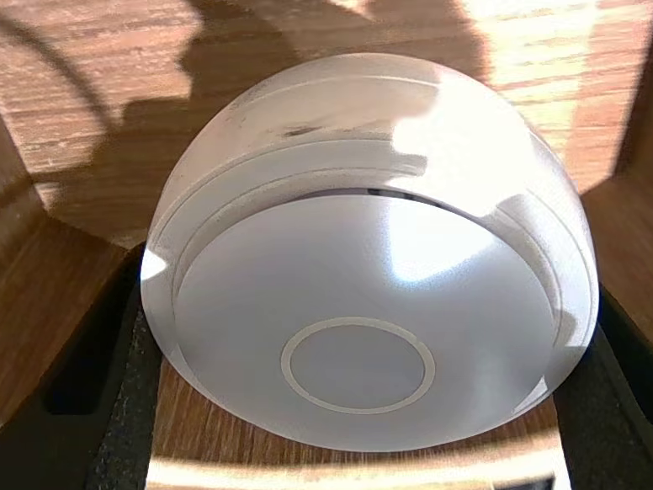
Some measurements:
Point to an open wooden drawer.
column 48, row 91

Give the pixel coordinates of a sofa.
No sofa in this image

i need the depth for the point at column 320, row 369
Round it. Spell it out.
Four inches

